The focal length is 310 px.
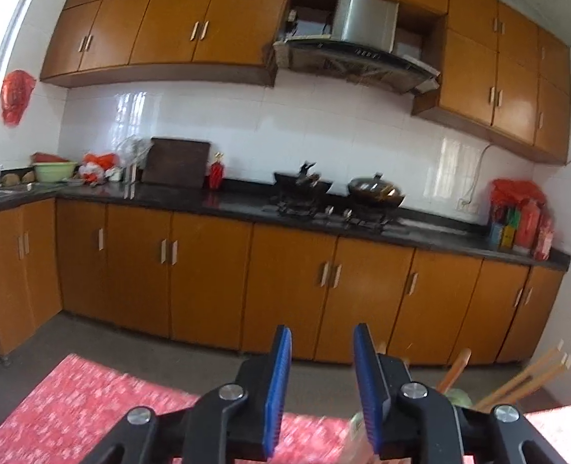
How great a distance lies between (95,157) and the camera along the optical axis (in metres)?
1.778

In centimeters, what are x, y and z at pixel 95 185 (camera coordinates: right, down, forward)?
(-117.4, -30.7, 162.1)

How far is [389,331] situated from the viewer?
1470mm

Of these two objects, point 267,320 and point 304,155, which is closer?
point 267,320

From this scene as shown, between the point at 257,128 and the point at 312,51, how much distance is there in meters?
0.622

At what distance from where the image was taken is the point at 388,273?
4.605ft

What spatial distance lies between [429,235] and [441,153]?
675 millimetres

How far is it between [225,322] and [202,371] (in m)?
0.277

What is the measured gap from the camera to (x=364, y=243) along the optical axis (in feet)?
4.515

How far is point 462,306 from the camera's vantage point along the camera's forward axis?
1428 mm

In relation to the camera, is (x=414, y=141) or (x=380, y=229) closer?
(x=380, y=229)

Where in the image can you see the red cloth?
[73, 433]

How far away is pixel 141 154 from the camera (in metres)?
1.788

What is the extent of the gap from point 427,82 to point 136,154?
1781 mm

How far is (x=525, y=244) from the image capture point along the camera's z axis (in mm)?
1548

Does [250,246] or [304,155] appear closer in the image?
[250,246]

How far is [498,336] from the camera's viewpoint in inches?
57.61

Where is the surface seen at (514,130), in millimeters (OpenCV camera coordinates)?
(1358, -667, 1424)
